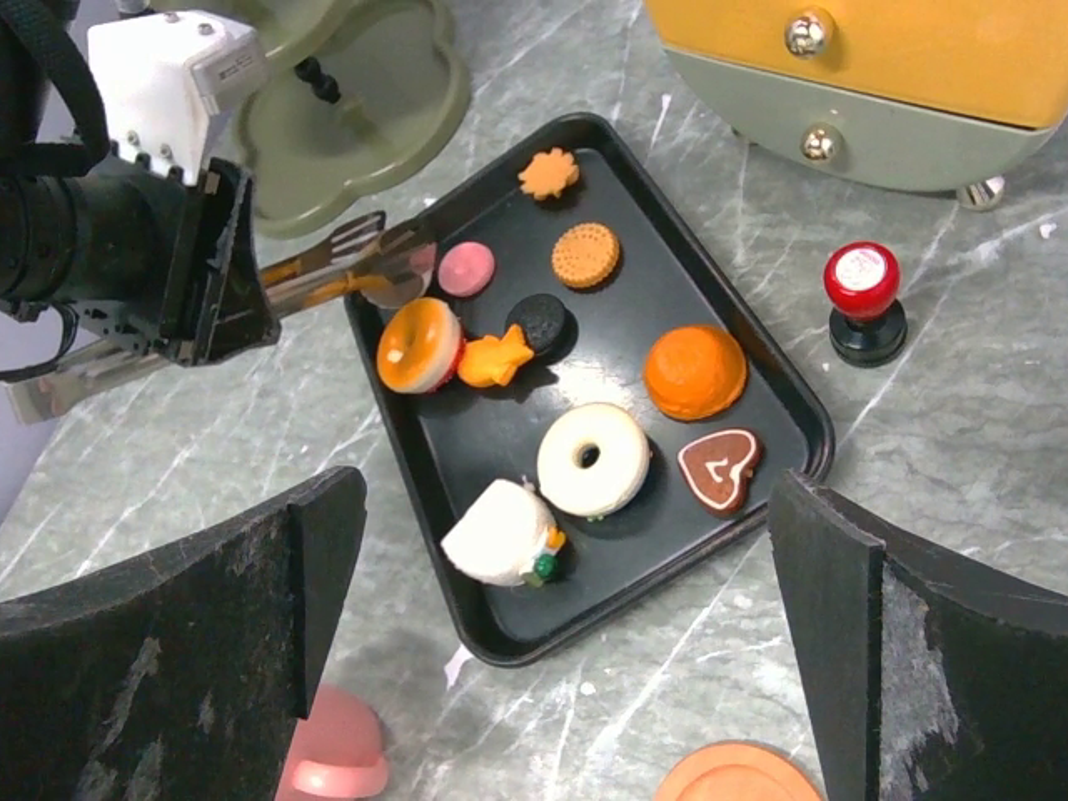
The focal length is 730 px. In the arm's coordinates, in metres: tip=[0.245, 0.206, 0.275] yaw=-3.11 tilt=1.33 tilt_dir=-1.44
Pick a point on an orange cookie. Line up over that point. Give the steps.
Orange cookie: at (586, 249)
Where the gripper would land: (772, 639)
Error right in the image: about -0.098 m
Error up in the image: about 0.259 m
Image right, in the arm's axes = (cos(yaw), sin(yaw)) = (cos(-3.11), sin(-3.11)) = (-1.000, -0.032)
Image up, in the arm's axes = (-sin(yaw), cos(yaw)) = (0.032, -1.000)
Move = error right * image right + error up * image up = -0.098 * (-1.000, -0.032) + 0.259 * (0.032, -1.000) = (0.106, -0.256) m
New position = tip + move = (0.245, 0.206) + (0.106, -0.256) = (0.351, -0.050) m
Distance to move = sqrt(0.106^2 + (-0.256)^2) = 0.277 m
Lined up before the move (within 0.02 m)? 0.277 >= 0.02, so no
